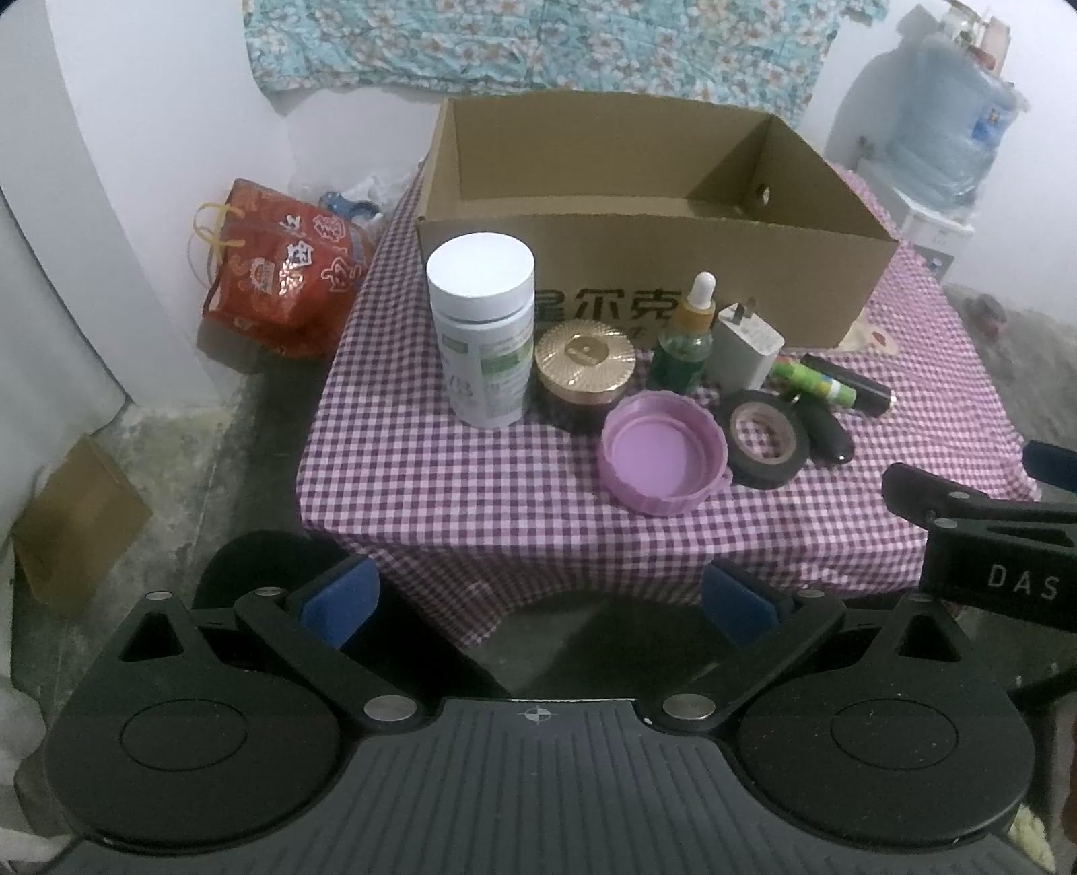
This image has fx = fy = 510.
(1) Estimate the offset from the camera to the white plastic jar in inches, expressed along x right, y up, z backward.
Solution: (-1.1, 2.9, -8.4)
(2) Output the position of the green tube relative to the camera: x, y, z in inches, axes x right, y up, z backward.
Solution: (6.5, 1.7, -11.6)
